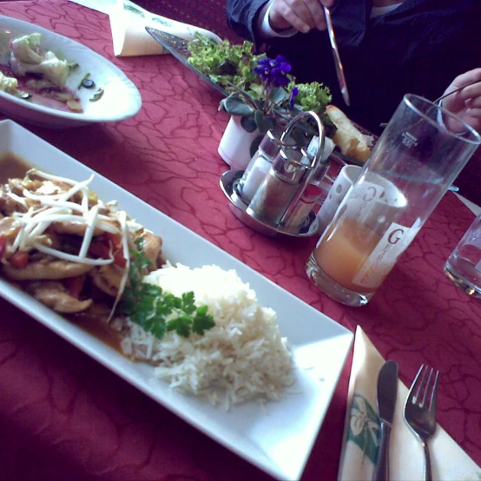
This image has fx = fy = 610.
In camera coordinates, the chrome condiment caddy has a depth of 538 millimeters.
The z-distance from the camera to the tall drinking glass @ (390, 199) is 502 millimeters.
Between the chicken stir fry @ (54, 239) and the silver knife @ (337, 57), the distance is 427 millimeters.
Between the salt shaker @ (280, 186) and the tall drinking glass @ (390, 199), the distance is 98 millimeters.
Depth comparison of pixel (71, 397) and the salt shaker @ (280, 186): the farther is the salt shaker @ (280, 186).
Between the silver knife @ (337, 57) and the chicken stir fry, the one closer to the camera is the chicken stir fry.
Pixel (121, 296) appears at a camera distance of 410 millimeters.
